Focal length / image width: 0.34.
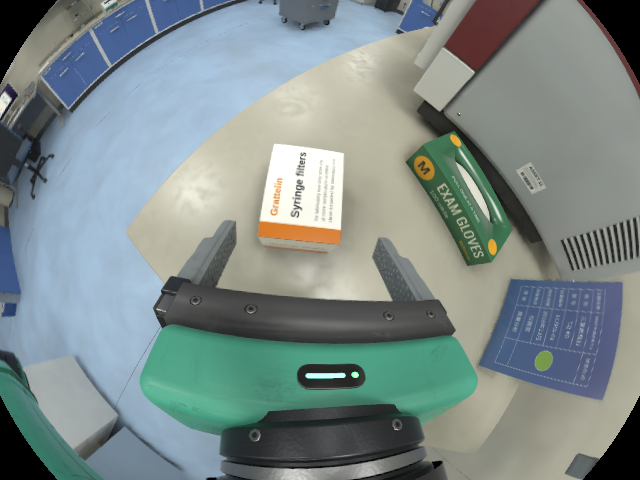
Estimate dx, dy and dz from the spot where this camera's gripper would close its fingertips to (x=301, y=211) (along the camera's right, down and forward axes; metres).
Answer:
(-0.011, -0.031, 0.069)

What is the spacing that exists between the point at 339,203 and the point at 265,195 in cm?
8.4

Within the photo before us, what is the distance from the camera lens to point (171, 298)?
7.4 cm

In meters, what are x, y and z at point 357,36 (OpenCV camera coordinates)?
(0.463, -2.512, 1.769)

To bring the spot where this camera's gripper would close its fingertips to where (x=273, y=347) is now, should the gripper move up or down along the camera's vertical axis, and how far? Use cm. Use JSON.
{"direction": "down", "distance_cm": 3.1}

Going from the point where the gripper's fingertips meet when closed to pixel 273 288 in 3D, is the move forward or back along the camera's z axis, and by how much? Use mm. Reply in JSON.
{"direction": "forward", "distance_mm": 120}

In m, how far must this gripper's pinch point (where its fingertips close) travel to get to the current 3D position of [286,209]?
0.079

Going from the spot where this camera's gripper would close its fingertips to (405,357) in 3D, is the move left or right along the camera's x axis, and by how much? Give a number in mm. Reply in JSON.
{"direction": "right", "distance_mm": 37}

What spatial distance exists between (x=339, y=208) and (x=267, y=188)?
85 mm

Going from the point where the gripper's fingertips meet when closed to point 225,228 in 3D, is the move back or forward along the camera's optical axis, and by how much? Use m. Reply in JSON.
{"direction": "back", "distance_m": 0.027}

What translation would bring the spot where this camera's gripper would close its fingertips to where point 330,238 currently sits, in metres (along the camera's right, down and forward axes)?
(0.021, -0.002, 0.068)

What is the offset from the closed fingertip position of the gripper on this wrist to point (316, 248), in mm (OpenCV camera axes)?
(5, 11, 101)

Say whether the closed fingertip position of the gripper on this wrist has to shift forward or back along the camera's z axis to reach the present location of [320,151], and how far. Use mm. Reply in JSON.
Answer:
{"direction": "forward", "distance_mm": 88}

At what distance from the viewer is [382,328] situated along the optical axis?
0.227 ft

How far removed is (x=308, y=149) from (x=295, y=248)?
12.8cm

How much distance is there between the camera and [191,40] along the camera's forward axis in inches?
55.33

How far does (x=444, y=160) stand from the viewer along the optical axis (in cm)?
30.6

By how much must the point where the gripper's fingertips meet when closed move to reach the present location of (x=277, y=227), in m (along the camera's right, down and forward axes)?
(-0.036, -0.013, 0.061)

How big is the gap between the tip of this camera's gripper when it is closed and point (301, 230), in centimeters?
6.6

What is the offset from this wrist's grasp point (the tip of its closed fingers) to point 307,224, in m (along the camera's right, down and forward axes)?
(-0.004, -0.017, 0.067)
